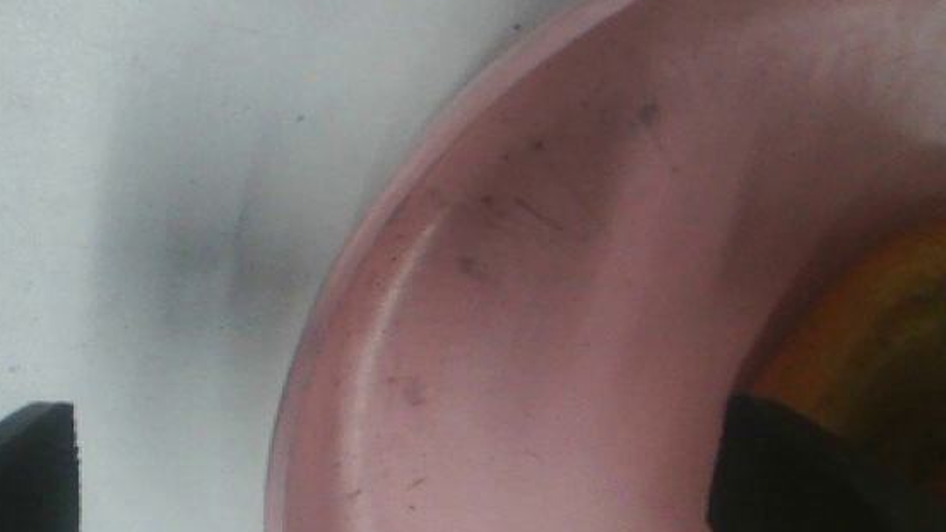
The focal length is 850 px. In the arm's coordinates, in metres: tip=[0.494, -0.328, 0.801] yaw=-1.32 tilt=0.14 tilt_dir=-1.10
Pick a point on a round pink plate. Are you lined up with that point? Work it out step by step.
Round pink plate: at (536, 378)
Where the gripper would land: (375, 370)
Offset right in the image ≈ 0.028 m
Offset up in the image ≈ -0.003 m
Image right, in the arm's axes = (cos(yaw), sin(yaw)) = (cos(-1.32), sin(-1.32)) = (0.248, -0.969)
Image up, in the arm's axes = (-sin(yaw), cos(yaw)) = (0.969, 0.248)
Move = offset right · image right + offset up · image up = 0.028 · (0.248, -0.969) + (-0.003) · (0.969, 0.248) = (0.004, -0.028) m
Goal = tip + move = (0.494, -0.328) + (0.004, -0.028) = (0.498, -0.356) m
Distance to move = √(0.004² + (-0.028)²) = 0.028 m
Lined up (within 0.02 m)? 0.028 ≥ 0.02, so no
